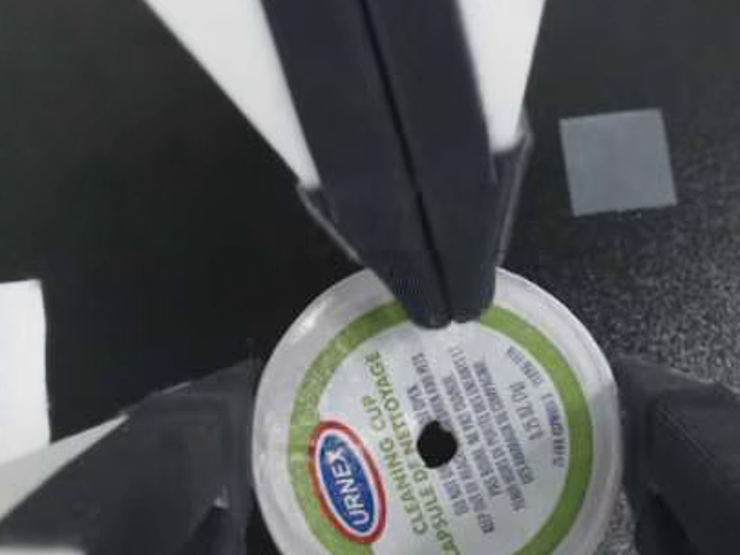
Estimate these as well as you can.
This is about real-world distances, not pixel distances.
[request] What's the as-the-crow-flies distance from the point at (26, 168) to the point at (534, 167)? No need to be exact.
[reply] roughly 3 in
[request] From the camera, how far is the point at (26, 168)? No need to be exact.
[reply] roughly 8 in
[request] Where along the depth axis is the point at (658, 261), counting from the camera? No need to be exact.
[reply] roughly 7 in
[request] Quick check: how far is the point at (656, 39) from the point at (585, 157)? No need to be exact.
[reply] roughly 1 in
